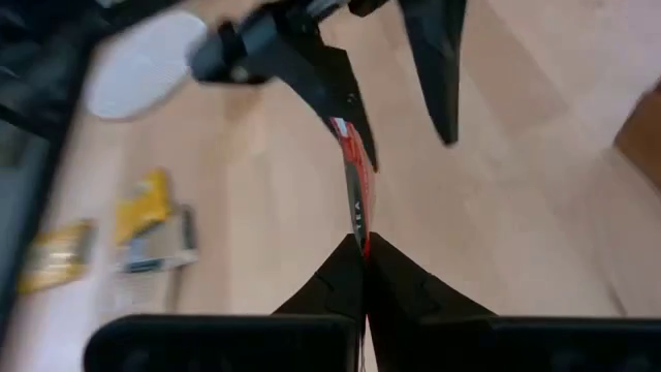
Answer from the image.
**Question:** What distance is point column 450, row 75 from the camera at, in mm? Tell me briefly.
**Answer:** About 132 mm.

**Question:** Estimate how far point column 276, row 38 lies from point column 450, row 75 in the physical scene. (in mm) Tell me briefly.
**Answer:** About 76 mm, straight-line.

**Question:** Would you say point column 246, row 217 is behind point column 414, row 275, depth-wise, from the camera's view? Answer yes or no.
**Answer:** yes

**Question:** How far is point column 414, row 275 to point column 273, row 186, in mm? Tell me briefly.
**Answer:** Straight line: 233 mm.

**Question:** Of point column 273, row 186 and point column 422, row 75, which sits deeper in the scene? Answer in a sentence.
**Answer:** Point column 273, row 186 is deeper.

**Question:** How far is point column 422, row 75 located from point column 27, row 131, in mm? Tell me briefly.
**Answer:** Somewhere around 572 mm.

